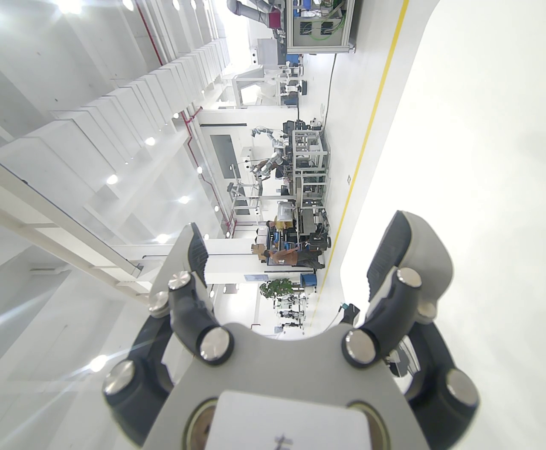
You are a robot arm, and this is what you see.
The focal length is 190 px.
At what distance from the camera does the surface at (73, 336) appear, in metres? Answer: The distance from the camera to the surface at (73, 336) is 3.89 m.
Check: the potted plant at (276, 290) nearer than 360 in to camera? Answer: yes
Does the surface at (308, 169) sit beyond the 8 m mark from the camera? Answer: no
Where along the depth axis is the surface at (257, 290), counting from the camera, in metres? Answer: The surface at (257, 290) has a depth from the camera of 7.65 m.
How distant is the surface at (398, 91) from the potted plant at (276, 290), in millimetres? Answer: The actual distance between the potted plant at (276, 290) and the surface at (398, 91) is close to 5990 mm.
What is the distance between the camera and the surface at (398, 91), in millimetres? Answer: The camera is separated from the surface at (398, 91) by 1675 mm.
